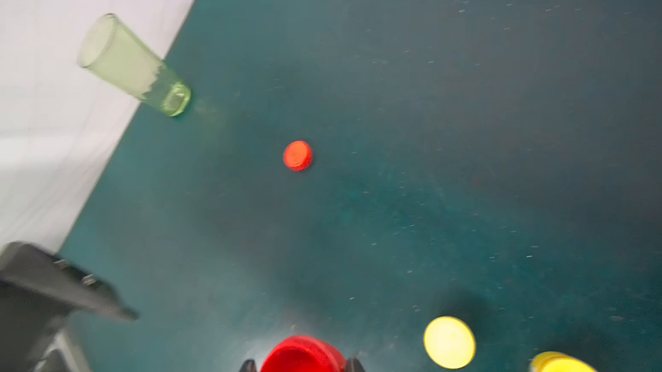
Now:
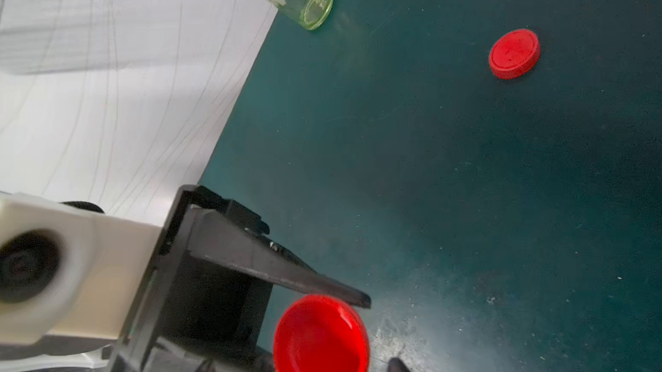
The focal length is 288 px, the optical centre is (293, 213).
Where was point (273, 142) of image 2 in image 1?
[139, 210]
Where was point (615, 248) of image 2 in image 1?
[349, 279]
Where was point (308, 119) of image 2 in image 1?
[169, 191]
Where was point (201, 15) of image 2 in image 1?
[61, 93]
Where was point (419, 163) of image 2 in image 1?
[249, 228]
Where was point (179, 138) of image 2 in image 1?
[34, 206]
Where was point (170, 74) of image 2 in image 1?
[23, 145]
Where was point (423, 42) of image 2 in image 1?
[250, 139]
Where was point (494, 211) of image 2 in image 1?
[292, 261]
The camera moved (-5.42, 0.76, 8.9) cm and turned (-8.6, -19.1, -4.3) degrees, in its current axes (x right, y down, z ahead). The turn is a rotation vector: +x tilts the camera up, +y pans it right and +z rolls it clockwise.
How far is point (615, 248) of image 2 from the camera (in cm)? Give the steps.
Same point in image 1: (349, 279)
Lens distortion: small
With the camera's turn undone = (349, 279) rotated by (8.6, 19.1, 4.3) degrees = (453, 248)
Parallax in x = 453 - 615 = -162 px
Pixels from centre = 453 - 293 = 160 px
Depth = (focal length · move right - pixels from centre · move ahead) / parallax = (288 · (-5.42) - 160 · 8.9) / (-162) = (-1560.96 - 1424) / (-162) = -2984.96 / (-162) = 18.4 cm
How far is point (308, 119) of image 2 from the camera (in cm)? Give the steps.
Same point in image 1: (169, 191)
Lens distortion: small
With the camera's turn undone = (169, 191) rotated by (8.6, 19.1, 4.3) degrees = (274, 145)
Parallax in x = 274 - 308 = -34 px
Pixels from centre = 274 - 293 = -19 px
Depth = (focal length · move right - pixels from centre · move ahead) / parallax = (288 · (-5.42) - (-19) · 8.9) / (-34) = (-1560.96 - (-169.1)) / (-34) = -1391.86 / (-34) = 40.9 cm
